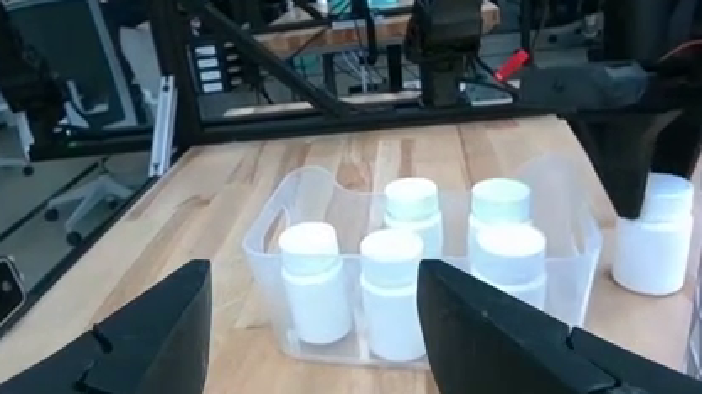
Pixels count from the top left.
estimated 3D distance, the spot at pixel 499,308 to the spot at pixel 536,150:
57.8 cm.
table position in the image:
618,314
